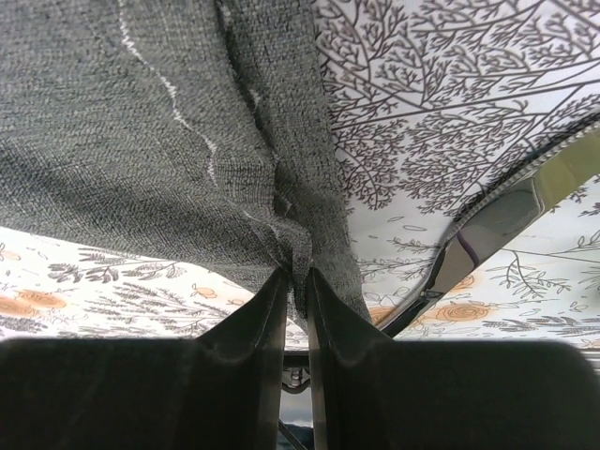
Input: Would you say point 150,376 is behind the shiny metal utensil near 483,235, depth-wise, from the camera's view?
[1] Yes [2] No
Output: 2
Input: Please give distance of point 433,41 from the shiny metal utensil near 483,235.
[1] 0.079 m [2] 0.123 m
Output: 1
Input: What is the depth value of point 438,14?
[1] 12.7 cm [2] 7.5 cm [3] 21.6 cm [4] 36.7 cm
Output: 2
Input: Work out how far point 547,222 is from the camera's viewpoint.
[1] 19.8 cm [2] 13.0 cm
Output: 2
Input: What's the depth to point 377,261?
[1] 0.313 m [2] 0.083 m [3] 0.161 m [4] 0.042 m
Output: 3
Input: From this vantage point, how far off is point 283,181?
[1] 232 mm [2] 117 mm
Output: 2
